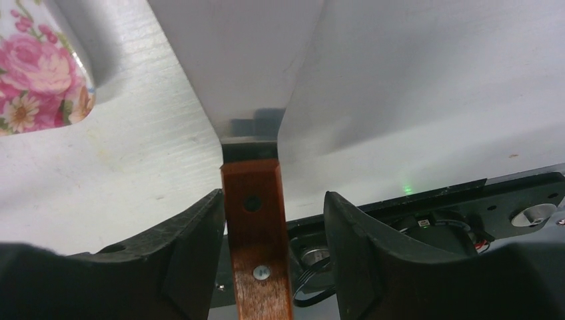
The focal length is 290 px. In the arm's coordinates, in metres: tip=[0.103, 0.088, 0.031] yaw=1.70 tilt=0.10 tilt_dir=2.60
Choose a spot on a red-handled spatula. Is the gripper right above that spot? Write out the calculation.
Red-handled spatula: pixel (240, 39)
Where the gripper would land: (274, 195)
Gap right in the picture ≈ -0.012 m
Gap up in the picture ≈ 0.070 m
Picture right, in the arm's axes = (cos(yaw), sin(yaw)) = (cos(1.70), sin(1.70)) = (-0.129, 0.992)
Picture up, in the arm's axes = (-sin(yaw), cos(yaw)) = (-0.992, -0.129)
Move = gap right · picture right + gap up · picture up = -0.012 · (-0.129, 0.992) + 0.070 · (-0.992, -0.129) = (-0.068, -0.021) m
Goal = tip + move = (0.103, 0.088) + (-0.068, -0.021) = (0.035, 0.067) m
Length of the move = √((-0.068)² + (-0.021)²) = 0.071 m
Lined up (within 0.02 m)? 0.071 ≥ 0.02, so no
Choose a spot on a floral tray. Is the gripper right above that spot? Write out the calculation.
Floral tray: pixel (46, 81)
Where the gripper would land: (274, 195)
Gap right in the picture ≈ -0.099 m
Gap up in the picture ≈ 0.054 m
Picture right, in the arm's axes = (cos(yaw), sin(yaw)) = (cos(1.70), sin(1.70)) = (-0.129, 0.992)
Picture up, in the arm's axes = (-sin(yaw), cos(yaw)) = (-0.992, -0.129)
Move = gap right · picture right + gap up · picture up = -0.099 · (-0.129, 0.992) + 0.054 · (-0.992, -0.129) = (-0.041, -0.105) m
Goal = tip + move = (0.103, 0.088) + (-0.041, -0.105) = (0.062, -0.017) m
Length of the move = √((-0.041)² + (-0.105)²) = 0.113 m
Lined up (within 0.02 m)? 0.113 ≥ 0.02, so no
